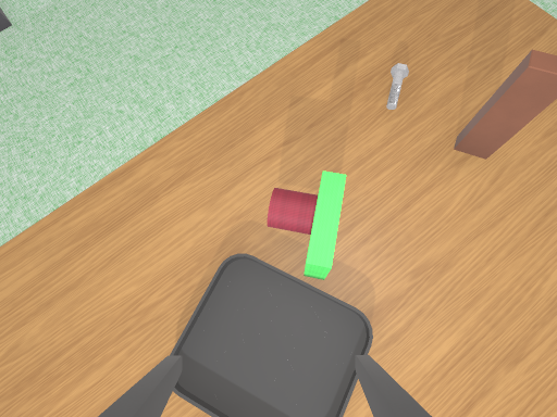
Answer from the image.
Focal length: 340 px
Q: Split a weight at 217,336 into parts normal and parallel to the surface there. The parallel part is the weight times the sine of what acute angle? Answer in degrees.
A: 0°.
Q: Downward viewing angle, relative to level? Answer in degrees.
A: 71°.
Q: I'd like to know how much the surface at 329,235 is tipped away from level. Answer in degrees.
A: 0°.
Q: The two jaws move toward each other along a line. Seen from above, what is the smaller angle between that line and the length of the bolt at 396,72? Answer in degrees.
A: 73°.
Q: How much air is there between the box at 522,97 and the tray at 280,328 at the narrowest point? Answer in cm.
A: 22.0 cm.
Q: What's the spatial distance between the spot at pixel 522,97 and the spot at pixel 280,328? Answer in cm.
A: 30.8 cm.
